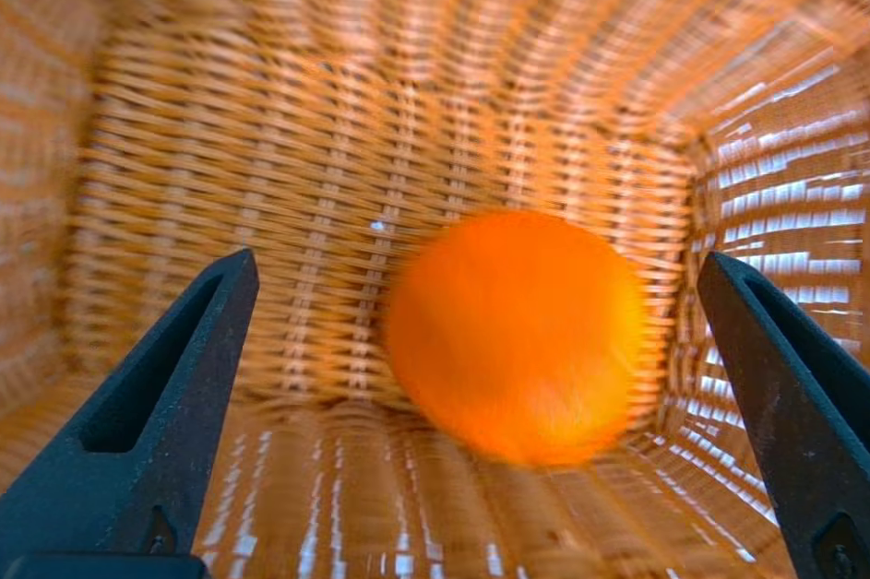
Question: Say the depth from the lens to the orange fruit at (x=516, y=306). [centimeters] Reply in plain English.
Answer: The orange fruit at (x=516, y=306) has a depth from the camera of 14.6 centimeters.

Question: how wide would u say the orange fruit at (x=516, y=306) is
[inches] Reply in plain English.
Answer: The orange fruit at (x=516, y=306) has a width of 2.6 inches.

